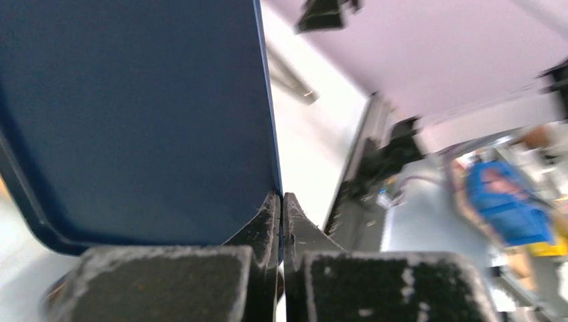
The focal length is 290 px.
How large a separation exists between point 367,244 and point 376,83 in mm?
500

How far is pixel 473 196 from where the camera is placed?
32.12 inches

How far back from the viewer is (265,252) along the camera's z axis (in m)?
0.07

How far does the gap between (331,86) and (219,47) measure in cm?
65.1

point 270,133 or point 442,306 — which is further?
point 270,133

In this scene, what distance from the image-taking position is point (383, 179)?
0.61m

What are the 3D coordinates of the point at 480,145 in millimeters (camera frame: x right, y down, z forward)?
(566, -48, 830)

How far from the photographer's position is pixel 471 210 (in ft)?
2.69

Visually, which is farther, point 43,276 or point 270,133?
point 43,276

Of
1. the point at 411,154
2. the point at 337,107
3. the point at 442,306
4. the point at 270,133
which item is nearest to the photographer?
the point at 442,306

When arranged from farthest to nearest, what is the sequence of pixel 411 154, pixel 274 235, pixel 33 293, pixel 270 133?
pixel 411 154, pixel 33 293, pixel 270 133, pixel 274 235

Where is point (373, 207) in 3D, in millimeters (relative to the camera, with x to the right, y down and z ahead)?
(183, 96, 602)

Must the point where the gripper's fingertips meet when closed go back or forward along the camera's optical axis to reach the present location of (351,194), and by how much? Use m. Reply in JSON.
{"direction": "forward", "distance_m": 0.436}

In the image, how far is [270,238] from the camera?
86 mm

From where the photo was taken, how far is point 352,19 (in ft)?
2.45

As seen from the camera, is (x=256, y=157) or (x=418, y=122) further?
(x=418, y=122)

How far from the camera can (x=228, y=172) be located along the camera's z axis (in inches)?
6.05

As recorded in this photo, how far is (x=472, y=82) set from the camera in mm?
748

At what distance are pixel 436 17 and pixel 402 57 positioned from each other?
12.0 cm

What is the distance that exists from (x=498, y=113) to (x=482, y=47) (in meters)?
0.34

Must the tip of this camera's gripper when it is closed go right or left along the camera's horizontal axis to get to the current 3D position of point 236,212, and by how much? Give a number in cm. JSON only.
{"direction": "left", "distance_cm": 2.5}

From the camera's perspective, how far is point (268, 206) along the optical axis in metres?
0.12

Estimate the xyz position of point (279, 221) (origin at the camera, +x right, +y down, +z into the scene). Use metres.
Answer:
(-0.002, 0.022, 0.108)

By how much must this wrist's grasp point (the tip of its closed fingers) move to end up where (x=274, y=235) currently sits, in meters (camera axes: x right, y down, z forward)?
(-0.001, 0.006, -0.059)

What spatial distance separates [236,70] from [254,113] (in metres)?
0.02

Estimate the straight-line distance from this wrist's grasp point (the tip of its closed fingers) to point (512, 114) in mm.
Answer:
460

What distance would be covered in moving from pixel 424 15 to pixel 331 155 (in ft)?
1.38
